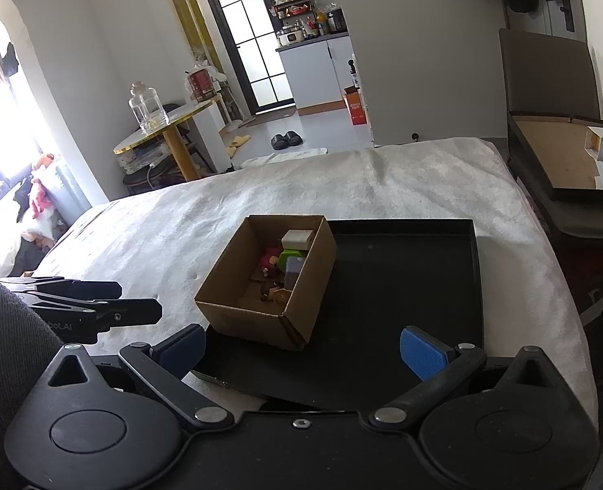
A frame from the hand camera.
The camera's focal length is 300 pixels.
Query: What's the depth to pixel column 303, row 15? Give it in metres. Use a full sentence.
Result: In this image, the depth of pixel column 303, row 15 is roughly 2.46 meters.
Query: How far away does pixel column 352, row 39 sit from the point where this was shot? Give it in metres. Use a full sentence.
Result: From the viewpoint of this photo, pixel column 352, row 39 is 1.36 meters away.
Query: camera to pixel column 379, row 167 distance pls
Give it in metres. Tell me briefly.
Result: Pixel column 379, row 167 sits 0.78 meters from the camera.
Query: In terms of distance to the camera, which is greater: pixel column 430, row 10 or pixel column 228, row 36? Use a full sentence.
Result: In this photo, of pixel column 430, row 10 and pixel column 228, row 36, the more distant one is pixel column 228, row 36.
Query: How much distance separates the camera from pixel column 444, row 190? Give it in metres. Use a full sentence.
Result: Pixel column 444, row 190 has a depth from the camera of 0.62 meters.
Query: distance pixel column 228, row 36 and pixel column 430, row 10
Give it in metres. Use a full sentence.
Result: The Euclidean distance from pixel column 228, row 36 to pixel column 430, row 10 measures 2.55 meters.
